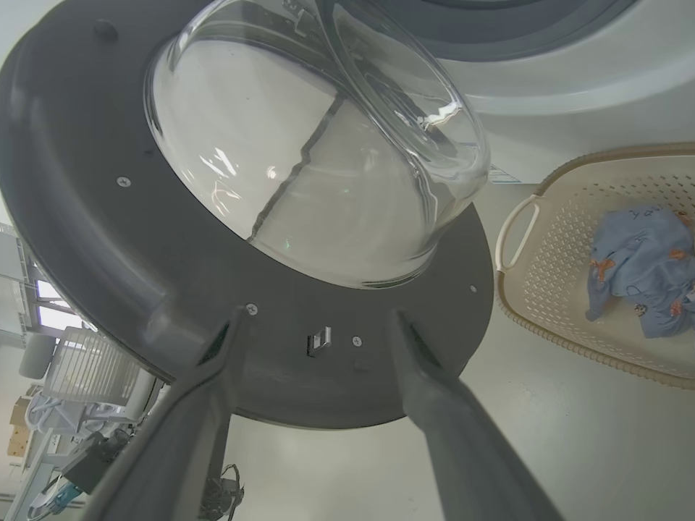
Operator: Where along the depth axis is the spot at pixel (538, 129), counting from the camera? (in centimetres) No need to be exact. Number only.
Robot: 46
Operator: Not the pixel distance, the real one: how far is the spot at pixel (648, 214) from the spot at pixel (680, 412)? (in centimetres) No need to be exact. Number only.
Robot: 23
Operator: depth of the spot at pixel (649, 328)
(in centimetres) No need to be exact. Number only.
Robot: 43
